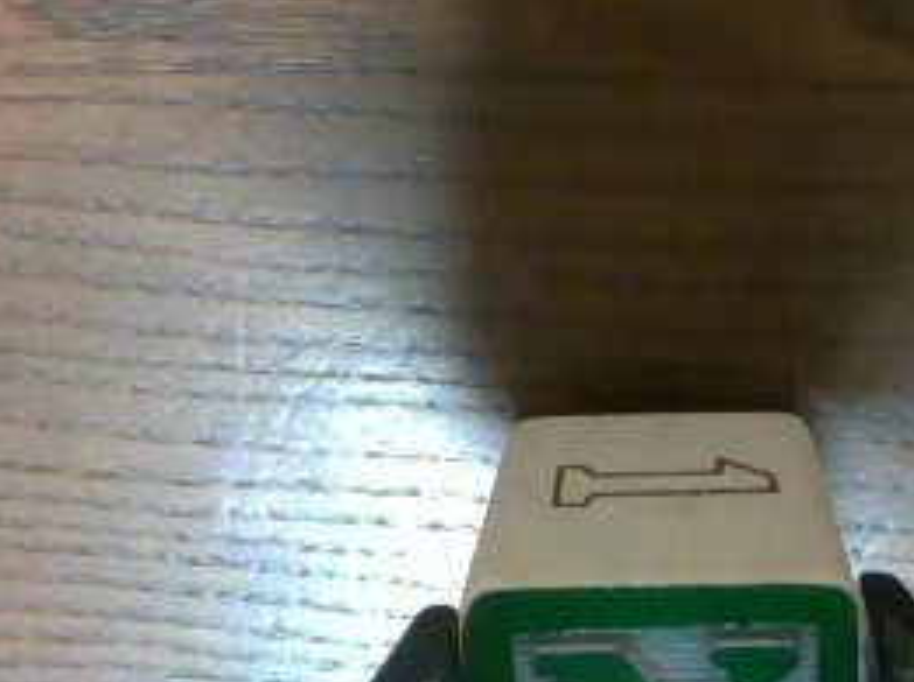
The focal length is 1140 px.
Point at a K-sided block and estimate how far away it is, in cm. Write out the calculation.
Position in the image: (660, 599)
Edge pixels: (464, 657), (856, 657)
Span in the image = 856 - 464 = 392 px
Physical span: about 2.8 cm
Depth = focal length * physical span / span in the image = 1140 * 2.8 / 392 = 8.1 cm
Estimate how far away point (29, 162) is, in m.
0.115
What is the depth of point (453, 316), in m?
0.117
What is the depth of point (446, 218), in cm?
11.5
